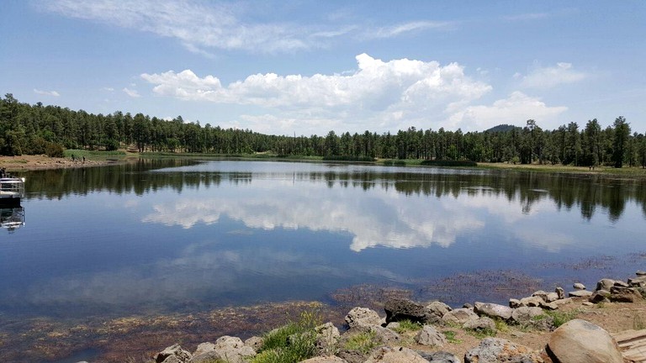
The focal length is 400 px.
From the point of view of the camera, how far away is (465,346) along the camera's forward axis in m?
10.6

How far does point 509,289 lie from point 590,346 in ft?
40.3

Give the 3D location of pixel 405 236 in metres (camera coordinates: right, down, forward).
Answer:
(5.86, 3.94, 28.64)

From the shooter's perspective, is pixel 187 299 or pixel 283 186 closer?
pixel 187 299

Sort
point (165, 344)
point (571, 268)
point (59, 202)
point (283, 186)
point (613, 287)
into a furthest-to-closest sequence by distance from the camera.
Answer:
1. point (283, 186)
2. point (59, 202)
3. point (571, 268)
4. point (613, 287)
5. point (165, 344)

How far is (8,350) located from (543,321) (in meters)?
16.2

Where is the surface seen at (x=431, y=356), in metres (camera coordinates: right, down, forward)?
(2.35, 3.82, 8.73)

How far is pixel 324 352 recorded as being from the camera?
9.19 metres

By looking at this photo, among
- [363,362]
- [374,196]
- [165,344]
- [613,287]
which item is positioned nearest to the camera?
[363,362]

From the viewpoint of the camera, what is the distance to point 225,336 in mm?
12117

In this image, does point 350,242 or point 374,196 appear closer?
point 350,242

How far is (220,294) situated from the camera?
659 inches

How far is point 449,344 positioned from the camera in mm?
10602

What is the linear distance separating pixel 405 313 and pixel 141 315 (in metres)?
9.41

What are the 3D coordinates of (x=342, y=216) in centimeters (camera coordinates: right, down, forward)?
(177, 312, 3584)

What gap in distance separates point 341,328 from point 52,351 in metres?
8.85

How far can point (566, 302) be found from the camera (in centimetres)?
1569

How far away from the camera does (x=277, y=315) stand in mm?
14844

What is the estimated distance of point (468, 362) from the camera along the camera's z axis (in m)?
8.69

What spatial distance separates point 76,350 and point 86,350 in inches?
11.8

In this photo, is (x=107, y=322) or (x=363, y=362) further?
(x=107, y=322)

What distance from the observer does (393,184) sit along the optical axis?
222ft

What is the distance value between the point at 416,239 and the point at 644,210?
3400cm
